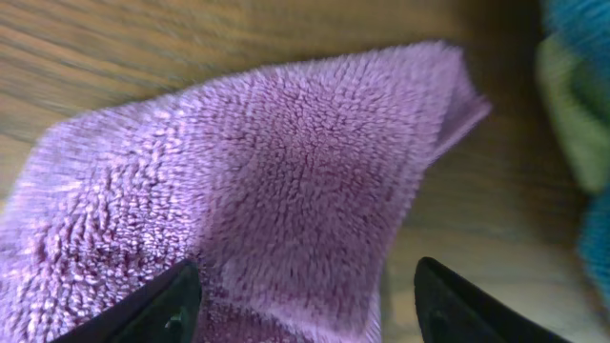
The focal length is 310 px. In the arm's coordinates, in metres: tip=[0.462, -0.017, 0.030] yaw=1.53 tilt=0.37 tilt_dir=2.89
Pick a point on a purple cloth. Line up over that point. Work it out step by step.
Purple cloth: pixel (249, 174)
Where the gripper would land: (296, 255)
Gap right in the image ≈ -0.017 m
Gap up in the image ≈ 0.032 m
Image right, in the arm's axes = (cos(yaw), sin(yaw)) = (cos(1.53), sin(1.53)) = (0.041, 0.999)
Image up, in the arm's axes = (-sin(yaw), cos(yaw)) = (-0.999, 0.041)
Move = gap right × image right + gap up × image up = -0.017 × (0.041, 0.999) + 0.032 × (-0.999, 0.041) = (-0.033, -0.016) m
Goal = tip + move = (0.462, -0.017) + (-0.033, -0.016) = (0.429, -0.033) m
Length of the move = √((-0.033)² + (-0.016)²) = 0.037 m
Already lined up (within 0.02 m)? 0.037 ≥ 0.02, so no
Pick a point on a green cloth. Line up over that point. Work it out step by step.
Green cloth: pixel (575, 91)
Where the gripper would land: (296, 255)
Gap right in the image ≈ 0.093 m
Gap up in the image ≈ 0.062 m
Image right, in the arm's axes = (cos(yaw), sin(yaw)) = (cos(1.53), sin(1.53)) = (0.041, 0.999)
Image up, in the arm's axes = (-sin(yaw), cos(yaw)) = (-0.999, 0.041)
Move = gap right × image right + gap up × image up = 0.093 × (0.041, 0.999) + 0.062 × (-0.999, 0.041) = (-0.058, 0.095) m
Goal = tip + move = (0.462, -0.017) + (-0.058, 0.095) = (0.404, 0.078) m
Length of the move = √((-0.058)² + 0.095²) = 0.111 m
Already lined up (within 0.02 m)? 0.111 ≥ 0.02, so no
